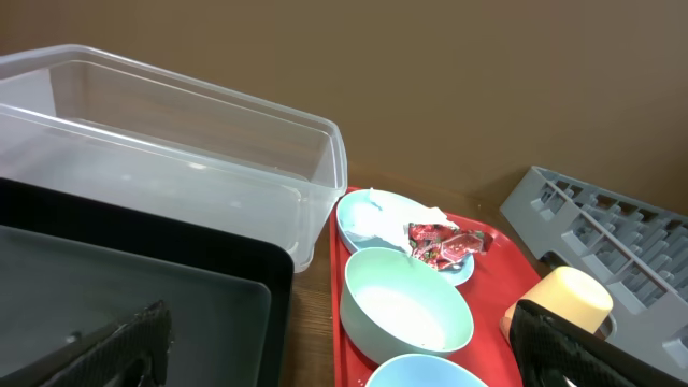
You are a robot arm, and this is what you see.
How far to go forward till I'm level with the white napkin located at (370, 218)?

~11.8 inches.

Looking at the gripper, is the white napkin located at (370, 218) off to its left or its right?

Right.

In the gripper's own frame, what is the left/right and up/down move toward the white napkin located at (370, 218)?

Right 1.2 inches and down 5.6 inches.

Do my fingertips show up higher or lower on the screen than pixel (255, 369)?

Higher.

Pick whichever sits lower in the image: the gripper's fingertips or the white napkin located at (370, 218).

The gripper's fingertips.

